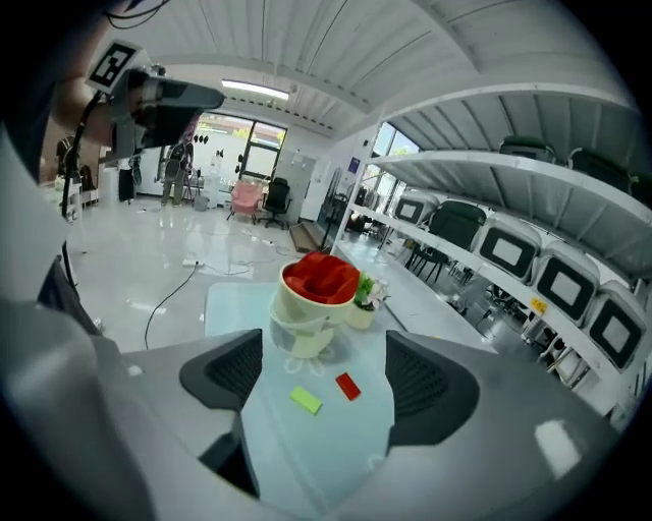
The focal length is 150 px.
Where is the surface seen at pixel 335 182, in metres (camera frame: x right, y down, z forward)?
(0.148, -1.047, 2.009)

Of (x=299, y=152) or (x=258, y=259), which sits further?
(x=299, y=152)

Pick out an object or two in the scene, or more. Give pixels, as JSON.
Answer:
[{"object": "container", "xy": [317, 290]}, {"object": "green block", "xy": [304, 400]}]

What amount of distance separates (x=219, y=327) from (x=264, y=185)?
4394 millimetres

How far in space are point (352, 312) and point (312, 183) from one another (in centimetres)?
409.3

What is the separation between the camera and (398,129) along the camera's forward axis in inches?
42.06

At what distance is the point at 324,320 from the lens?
280 millimetres

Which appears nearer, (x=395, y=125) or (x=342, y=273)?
(x=342, y=273)

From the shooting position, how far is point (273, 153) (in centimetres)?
368.9

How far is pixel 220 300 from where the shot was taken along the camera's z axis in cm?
39.1

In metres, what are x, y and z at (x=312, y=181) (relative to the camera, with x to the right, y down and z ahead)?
(-0.351, -2.066, 3.901)

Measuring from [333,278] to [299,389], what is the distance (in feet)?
0.90

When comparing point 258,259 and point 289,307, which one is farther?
point 258,259

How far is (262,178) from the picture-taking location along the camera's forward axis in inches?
153.18

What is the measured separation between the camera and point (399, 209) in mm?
998

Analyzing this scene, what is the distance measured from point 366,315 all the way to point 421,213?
2.416ft

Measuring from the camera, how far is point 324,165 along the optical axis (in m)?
3.88

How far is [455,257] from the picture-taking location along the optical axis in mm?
495
